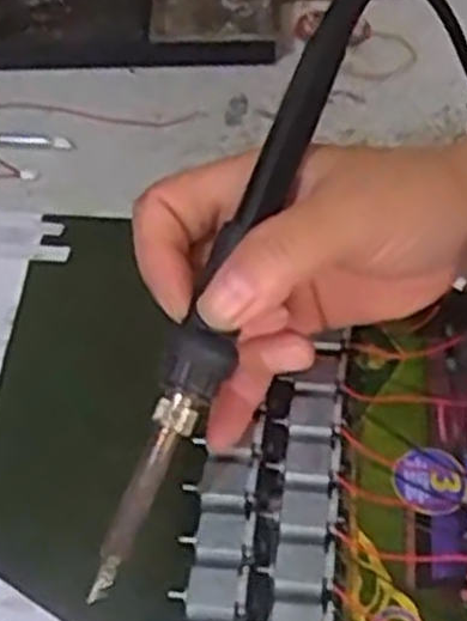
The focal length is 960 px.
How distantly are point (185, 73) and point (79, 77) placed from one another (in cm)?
5.5

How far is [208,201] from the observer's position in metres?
0.31

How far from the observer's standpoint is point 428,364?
37.1 centimetres

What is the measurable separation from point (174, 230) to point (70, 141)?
18.4 cm

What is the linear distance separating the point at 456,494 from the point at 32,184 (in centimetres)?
23.9

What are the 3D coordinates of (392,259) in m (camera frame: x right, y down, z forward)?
(0.048, -0.016, 0.296)

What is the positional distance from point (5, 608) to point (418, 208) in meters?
0.18

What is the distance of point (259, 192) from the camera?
0.30 m

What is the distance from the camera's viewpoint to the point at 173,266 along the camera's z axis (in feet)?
0.97

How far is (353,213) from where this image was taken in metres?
0.28

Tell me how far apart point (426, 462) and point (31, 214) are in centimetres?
20.9

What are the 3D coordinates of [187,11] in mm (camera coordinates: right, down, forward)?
(-25, -159, 517)

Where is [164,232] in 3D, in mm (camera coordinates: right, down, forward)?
(-22, -24, 301)

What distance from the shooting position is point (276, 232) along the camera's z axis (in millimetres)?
281

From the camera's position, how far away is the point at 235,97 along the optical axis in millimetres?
488

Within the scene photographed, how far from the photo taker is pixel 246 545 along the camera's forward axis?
30.7cm

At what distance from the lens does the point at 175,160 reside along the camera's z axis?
465mm
